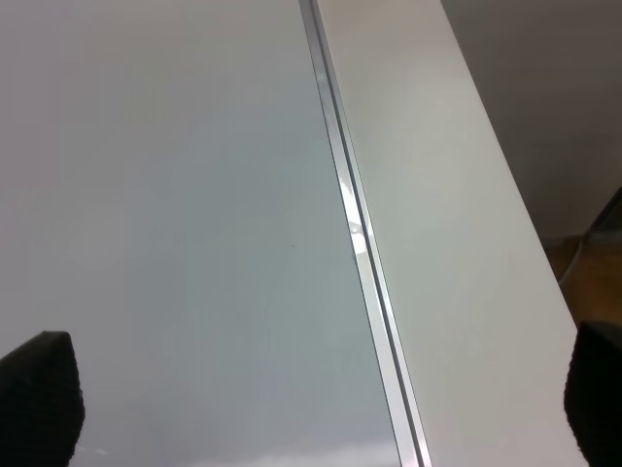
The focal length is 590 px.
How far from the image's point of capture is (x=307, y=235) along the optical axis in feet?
1.448

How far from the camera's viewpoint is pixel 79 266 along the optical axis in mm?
412

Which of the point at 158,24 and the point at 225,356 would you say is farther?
the point at 158,24

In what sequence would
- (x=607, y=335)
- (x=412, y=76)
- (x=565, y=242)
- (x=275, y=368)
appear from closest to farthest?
(x=607, y=335) → (x=275, y=368) → (x=412, y=76) → (x=565, y=242)

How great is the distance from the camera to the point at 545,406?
14.58 inches

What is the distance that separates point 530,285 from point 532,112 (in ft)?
2.014

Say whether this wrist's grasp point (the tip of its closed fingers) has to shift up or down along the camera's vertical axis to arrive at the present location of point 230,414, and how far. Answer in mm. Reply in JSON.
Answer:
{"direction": "down", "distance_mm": 78}

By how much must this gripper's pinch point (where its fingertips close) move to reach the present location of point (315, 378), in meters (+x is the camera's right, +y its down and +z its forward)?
(-0.001, 0.061, 0.252)

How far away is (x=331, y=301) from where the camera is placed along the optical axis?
40.8 cm

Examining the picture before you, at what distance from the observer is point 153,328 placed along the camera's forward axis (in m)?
0.386

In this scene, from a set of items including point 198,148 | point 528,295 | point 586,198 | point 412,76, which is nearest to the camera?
point 528,295

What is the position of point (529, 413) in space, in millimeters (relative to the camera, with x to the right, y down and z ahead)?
(132, 110, 367)

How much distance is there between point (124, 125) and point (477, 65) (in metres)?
0.554

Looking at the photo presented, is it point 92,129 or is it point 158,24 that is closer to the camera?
point 92,129

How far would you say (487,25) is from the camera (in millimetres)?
799

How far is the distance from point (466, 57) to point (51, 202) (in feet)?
2.024

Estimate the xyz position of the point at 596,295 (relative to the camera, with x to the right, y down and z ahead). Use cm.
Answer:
(63.7, 13.7, 134.5)

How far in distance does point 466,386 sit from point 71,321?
0.838ft

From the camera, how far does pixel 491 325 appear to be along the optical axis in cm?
40.3

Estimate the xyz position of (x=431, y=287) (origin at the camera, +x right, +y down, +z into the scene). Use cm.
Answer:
(8.4, 3.8, 41.9)

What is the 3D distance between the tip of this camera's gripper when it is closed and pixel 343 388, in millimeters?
258

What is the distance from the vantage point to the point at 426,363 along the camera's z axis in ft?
1.255

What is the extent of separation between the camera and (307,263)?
0.426 m

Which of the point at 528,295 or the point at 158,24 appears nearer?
the point at 528,295

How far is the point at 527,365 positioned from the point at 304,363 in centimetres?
14.4

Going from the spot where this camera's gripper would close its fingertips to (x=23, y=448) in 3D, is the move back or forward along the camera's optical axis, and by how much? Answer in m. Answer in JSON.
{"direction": "back", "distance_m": 0.023}

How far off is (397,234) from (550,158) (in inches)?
28.98
